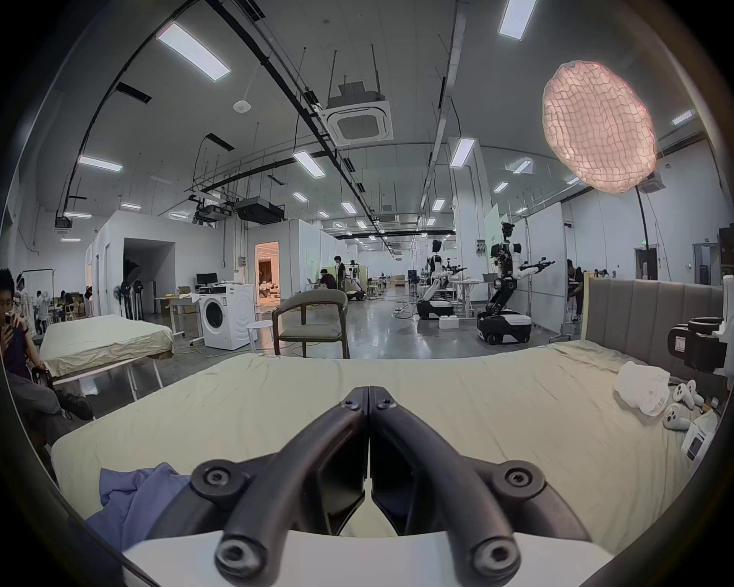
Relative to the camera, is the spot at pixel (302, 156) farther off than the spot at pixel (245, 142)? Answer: No
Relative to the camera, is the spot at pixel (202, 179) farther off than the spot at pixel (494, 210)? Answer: Yes
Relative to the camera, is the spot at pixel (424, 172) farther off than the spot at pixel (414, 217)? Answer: No
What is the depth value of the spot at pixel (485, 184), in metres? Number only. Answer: 5.21
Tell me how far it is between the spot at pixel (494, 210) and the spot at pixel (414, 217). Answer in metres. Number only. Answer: 4.72
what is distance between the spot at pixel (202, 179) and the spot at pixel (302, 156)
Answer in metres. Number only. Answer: 5.24
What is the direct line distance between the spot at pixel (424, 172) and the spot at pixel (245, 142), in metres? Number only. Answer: 5.88
